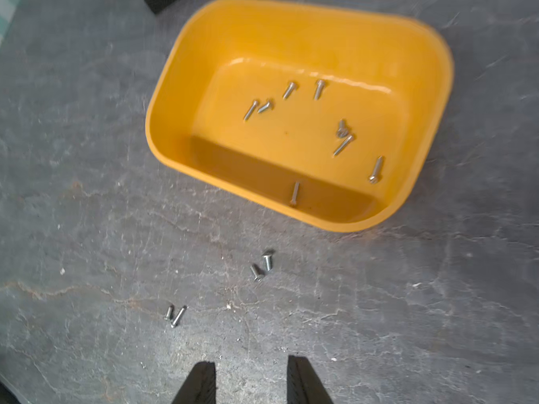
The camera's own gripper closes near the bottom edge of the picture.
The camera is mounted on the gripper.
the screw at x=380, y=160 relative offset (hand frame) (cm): right 12, then up 3, then forward 19
